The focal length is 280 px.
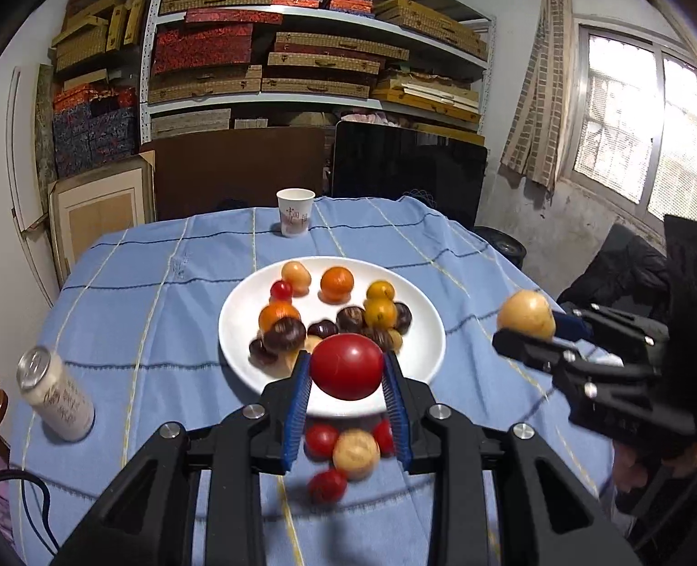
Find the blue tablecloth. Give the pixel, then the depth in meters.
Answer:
(168,309), 0.328 meters

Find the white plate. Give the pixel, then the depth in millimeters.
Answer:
[241,309], 319 millimeters

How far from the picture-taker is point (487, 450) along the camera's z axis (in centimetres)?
6.2

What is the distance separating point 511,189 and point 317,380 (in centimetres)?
182.2

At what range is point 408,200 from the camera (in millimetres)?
780

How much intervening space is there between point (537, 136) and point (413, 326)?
1.466 metres

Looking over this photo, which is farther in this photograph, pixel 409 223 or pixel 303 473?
pixel 409 223

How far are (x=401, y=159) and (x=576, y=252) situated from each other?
1.079m

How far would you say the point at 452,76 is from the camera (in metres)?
1.426

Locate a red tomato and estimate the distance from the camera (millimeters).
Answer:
[348,366], 105 millimeters

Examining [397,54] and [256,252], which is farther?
[397,54]

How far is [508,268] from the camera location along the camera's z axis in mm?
509

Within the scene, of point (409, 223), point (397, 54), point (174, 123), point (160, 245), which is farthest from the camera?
point (397, 54)

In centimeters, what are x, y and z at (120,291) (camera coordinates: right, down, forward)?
(-36.2, 1.1, 33.7)

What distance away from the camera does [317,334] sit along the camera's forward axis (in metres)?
0.289

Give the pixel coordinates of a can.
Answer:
(54, 393)

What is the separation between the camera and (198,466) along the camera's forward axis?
59 millimetres

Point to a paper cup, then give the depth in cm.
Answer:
(295, 212), 50.0 cm

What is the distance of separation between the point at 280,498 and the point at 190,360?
0.589ft

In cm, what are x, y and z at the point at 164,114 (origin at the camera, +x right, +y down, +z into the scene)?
(-85.3, -79.7, 91.9)

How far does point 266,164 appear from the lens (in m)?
1.196

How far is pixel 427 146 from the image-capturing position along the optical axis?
1.345 metres
